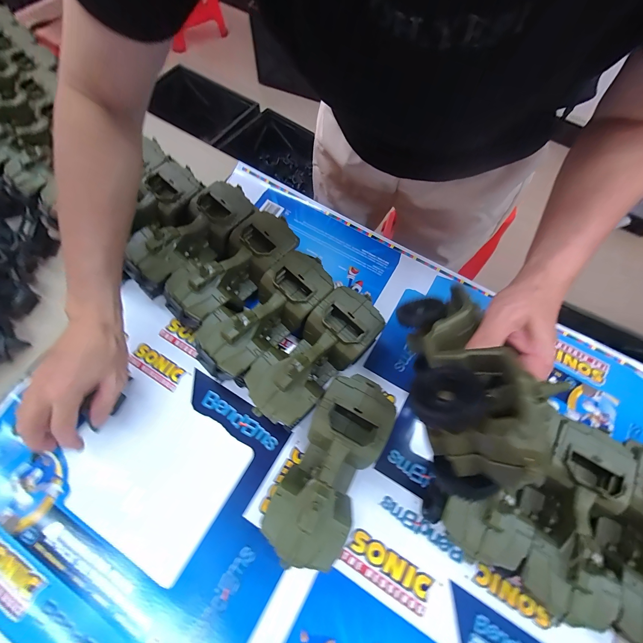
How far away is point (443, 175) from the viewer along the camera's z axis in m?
0.43

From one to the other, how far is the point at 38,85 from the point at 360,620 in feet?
2.89

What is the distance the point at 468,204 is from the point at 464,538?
17.07 inches

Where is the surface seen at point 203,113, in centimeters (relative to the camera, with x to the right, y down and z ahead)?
(-53.1, -93.2, 128.9)

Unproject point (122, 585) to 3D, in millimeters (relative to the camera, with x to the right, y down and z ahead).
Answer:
(-204, 269, 294)

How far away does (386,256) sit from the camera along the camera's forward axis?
461mm

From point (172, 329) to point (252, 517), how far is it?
254 millimetres

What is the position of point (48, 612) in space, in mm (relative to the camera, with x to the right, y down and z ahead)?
(-271, 289, 285)

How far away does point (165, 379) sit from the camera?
368 mm

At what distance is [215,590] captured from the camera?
0.973 feet

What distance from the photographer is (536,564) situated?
0.26 meters

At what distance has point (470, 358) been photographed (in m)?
0.19

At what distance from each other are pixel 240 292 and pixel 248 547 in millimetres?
298

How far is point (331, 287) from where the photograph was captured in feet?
1.18

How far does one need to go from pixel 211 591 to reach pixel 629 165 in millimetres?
567

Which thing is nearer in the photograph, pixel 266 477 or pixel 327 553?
pixel 327 553

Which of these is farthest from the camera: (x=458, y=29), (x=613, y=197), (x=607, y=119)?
(x=607, y=119)

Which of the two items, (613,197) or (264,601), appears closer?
(613,197)

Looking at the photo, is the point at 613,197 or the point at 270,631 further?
the point at 270,631

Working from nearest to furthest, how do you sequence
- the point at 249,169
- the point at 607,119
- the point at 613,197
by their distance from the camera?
1. the point at 613,197
2. the point at 607,119
3. the point at 249,169

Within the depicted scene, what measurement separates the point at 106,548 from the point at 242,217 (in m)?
0.41

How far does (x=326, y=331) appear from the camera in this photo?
13.27 inches

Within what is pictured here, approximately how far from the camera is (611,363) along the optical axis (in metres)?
0.40
